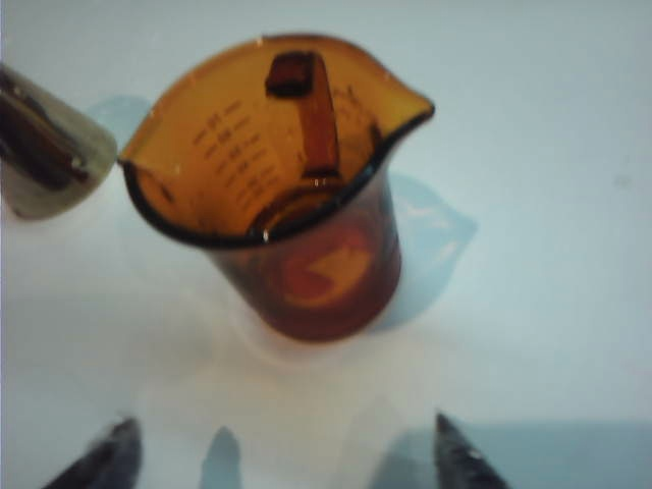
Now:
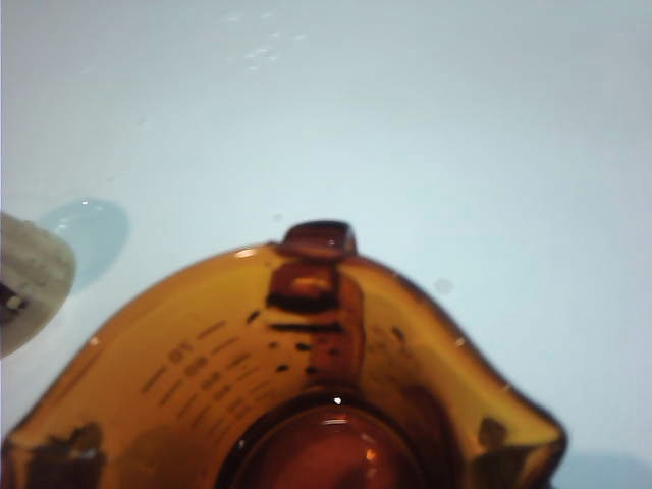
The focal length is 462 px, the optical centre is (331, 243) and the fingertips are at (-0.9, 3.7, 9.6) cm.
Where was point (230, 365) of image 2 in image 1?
[246, 143]
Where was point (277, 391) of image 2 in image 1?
[280, 179]
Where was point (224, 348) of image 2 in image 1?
[242, 126]
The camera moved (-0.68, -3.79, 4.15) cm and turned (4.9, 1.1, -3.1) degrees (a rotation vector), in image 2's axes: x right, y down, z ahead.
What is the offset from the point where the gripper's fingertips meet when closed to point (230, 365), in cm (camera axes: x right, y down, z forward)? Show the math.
Same point in image 1: (246, 143)
Lens distortion: small
With the camera's turn undone = (246, 143) rotated by (-4.9, -1.1, 3.1) degrees = (243, 179)
Parallax in y = 179 - 365 = -186 px
Pixels from centre = 179 - 243 = -64 px
Depth = (focal length × move down - pixels from centre × move ahead) / parallax = (462 × (-3.79) - (-64) × 4.15) / (-186) = (-1750.98 - (-265.6)) / (-186) = -1485.38 / (-186) = 8.0 cm
Right of the camera = (x - centre x) × depth / focal length = (230 - 331) × 8.0 / 462 = -1.7 cm
Down from the camera = (y - centre y) × depth / focal length = (365 - 243) × 8.0 / 462 = 2.1 cm
Offset = (right, down, depth) - fingertips = (-1.7, 2.1, 8.0) - (-0.9, 3.7, 9.6) = (-0.8, -1.6, -1.6) cm
Would closing now pinch that exact spot? no
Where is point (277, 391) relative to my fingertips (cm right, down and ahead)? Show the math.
Same point in image 1: (280, 179)
Lens distortion: small
With the camera's turn undone = (280, 179) rotated by (-4.9, -1.1, 3.1) degrees = (274, 216)
Parallax in y = 216 - 391 = -175 px
Pixels from centre = 216 - 243 = -27 px
Depth = (focal length × move down - pixels from centre × move ahead) / parallax = (462 × (-3.79) - (-27) × 4.15) / (-175) = (-1750.98 - (-112.05)) / (-175) = -1638.93 / (-175) = 9.4 cm
Right of the camera = (x - centre x) × depth / focal length = (277 - 331) × 9.4 / 462 = -1.1 cm
Down from the camera = (y - centre y) × depth / focal length = (391 - 243) × 9.4 / 462 = 3.0 cm
Offset = (right, down, depth) - fingertips = (-1.1, 3.0, 9.4) - (-0.9, 3.7, 9.6) = (-0.2, -0.7, -0.2) cm
Would closing now pinch that exact spot? yes
